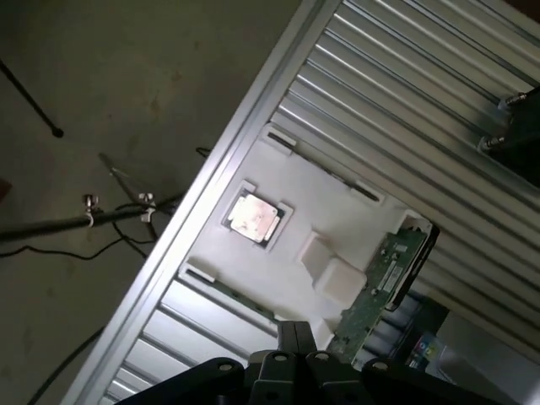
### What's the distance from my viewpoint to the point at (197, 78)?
121.5 cm.

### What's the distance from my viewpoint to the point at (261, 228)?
35.4 cm.

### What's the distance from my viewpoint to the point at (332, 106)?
37.3 cm.

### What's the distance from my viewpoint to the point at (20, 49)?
120.0 cm.

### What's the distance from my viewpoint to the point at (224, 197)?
36.6 cm.

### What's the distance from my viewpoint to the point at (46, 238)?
122.3 cm.

